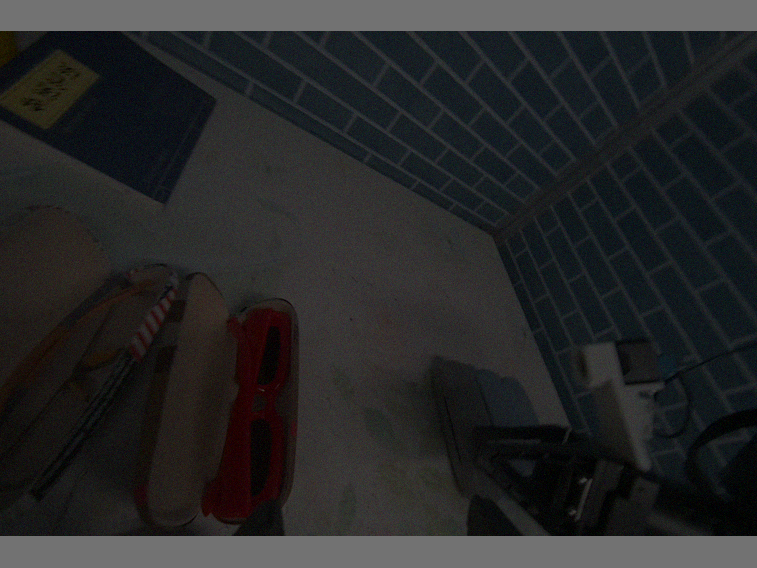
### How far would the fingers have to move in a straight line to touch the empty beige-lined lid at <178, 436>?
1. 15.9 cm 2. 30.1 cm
1. 15.9 cm

